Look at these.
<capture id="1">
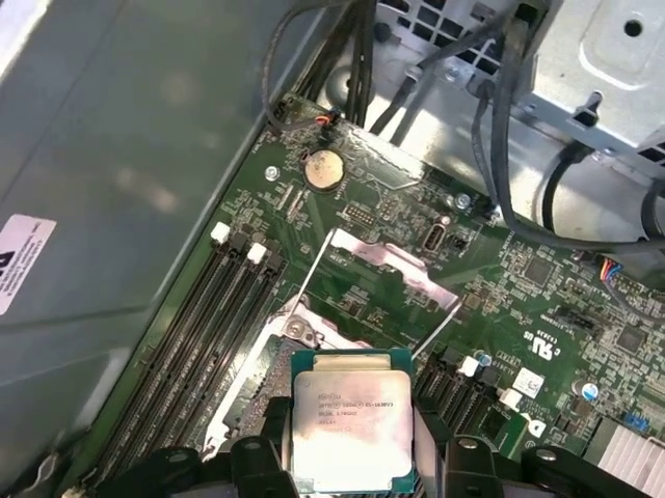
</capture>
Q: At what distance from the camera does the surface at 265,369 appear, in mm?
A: Maybe 210 mm.
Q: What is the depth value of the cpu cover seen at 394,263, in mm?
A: Its depth is about 213 mm.
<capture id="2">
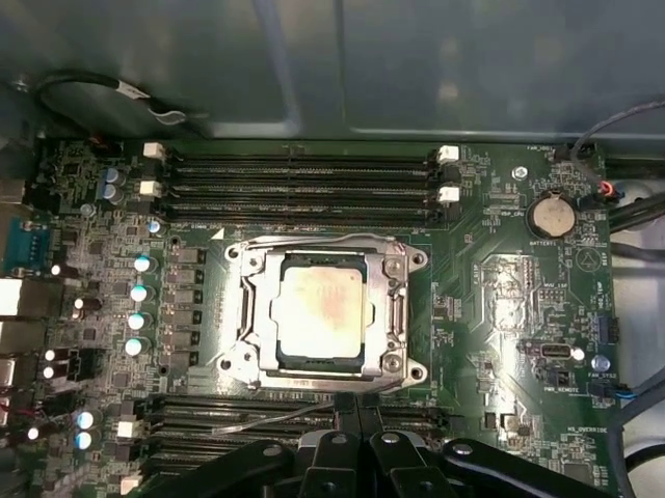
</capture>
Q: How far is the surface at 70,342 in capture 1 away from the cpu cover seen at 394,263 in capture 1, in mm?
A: Around 147 mm, point to point.
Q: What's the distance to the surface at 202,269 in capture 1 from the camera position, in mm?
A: 211 mm.
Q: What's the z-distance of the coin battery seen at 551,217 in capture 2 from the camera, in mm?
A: Roughly 202 mm.
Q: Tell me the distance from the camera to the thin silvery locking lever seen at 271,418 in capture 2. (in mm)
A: That's 198 mm.
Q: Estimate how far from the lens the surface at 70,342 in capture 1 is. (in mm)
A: Approximately 155 mm.
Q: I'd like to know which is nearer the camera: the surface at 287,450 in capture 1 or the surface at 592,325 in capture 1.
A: The surface at 287,450 in capture 1 is nearer the lens.
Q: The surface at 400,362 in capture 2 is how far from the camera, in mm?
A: It's roughly 194 mm from the lens.
